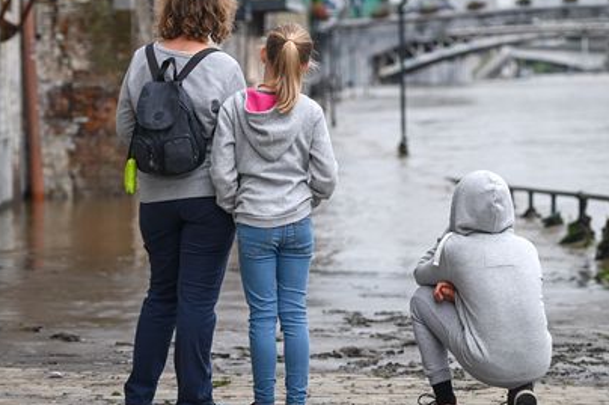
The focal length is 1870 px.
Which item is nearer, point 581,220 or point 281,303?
point 281,303

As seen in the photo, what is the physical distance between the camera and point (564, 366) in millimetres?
9957

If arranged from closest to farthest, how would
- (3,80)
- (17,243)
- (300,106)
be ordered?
(300,106)
(17,243)
(3,80)

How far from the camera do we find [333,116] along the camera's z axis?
6845 centimetres

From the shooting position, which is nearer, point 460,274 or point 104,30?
point 460,274

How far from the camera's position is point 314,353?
10.8 m

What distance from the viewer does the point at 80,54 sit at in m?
27.6

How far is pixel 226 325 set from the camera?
1216cm

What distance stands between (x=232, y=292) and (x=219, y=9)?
24.5ft

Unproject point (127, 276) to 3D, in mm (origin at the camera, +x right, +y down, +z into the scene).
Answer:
(-1501, 626, 15946)

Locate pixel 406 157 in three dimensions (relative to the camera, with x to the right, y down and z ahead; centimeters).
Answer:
(255, -113, 4677)

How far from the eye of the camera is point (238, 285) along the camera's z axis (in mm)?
15356

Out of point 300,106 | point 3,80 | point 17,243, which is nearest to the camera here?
point 300,106

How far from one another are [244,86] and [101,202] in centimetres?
1956

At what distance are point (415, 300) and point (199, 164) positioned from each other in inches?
41.1

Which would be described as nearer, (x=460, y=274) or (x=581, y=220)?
(x=460, y=274)

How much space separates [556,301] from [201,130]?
7.83m

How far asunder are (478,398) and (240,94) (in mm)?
2186

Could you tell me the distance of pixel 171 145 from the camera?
7.06 metres

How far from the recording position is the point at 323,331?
39.4ft

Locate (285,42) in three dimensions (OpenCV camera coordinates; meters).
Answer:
(-0.07, -0.60, 7.05)

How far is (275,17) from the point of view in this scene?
73936 millimetres

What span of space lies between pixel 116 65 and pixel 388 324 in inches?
619
